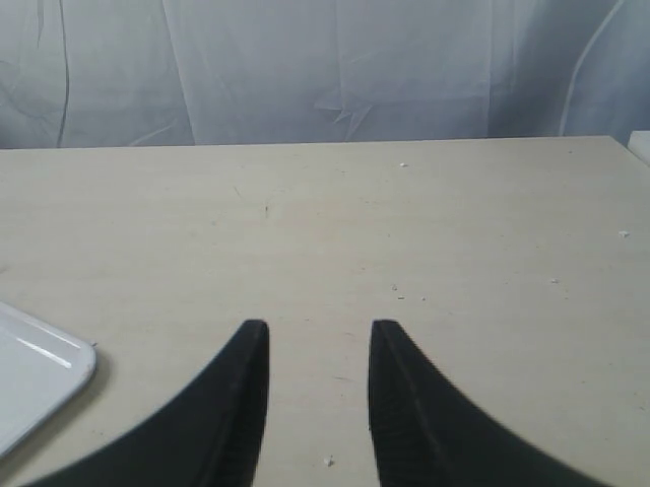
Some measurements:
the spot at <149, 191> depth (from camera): 0.574 meters
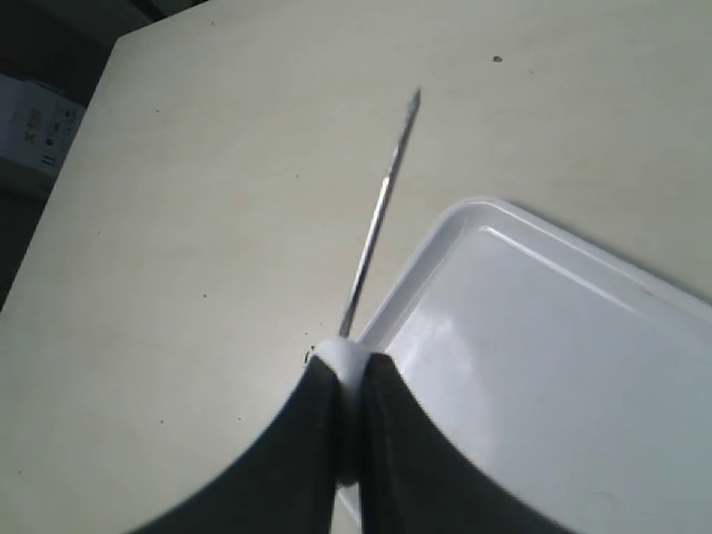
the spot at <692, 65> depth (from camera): 0.299 meters
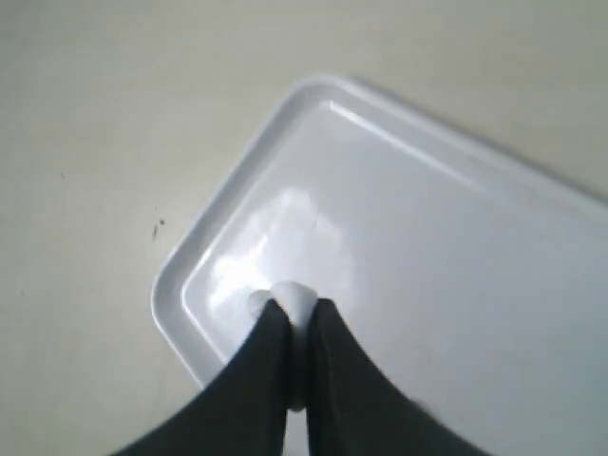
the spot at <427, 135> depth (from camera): 0.235 meters
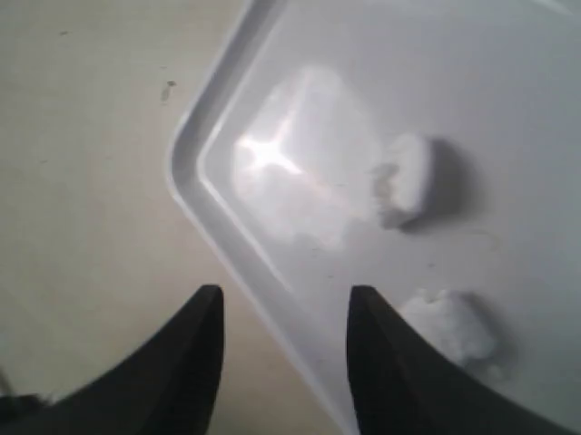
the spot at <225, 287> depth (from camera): 0.241 meters
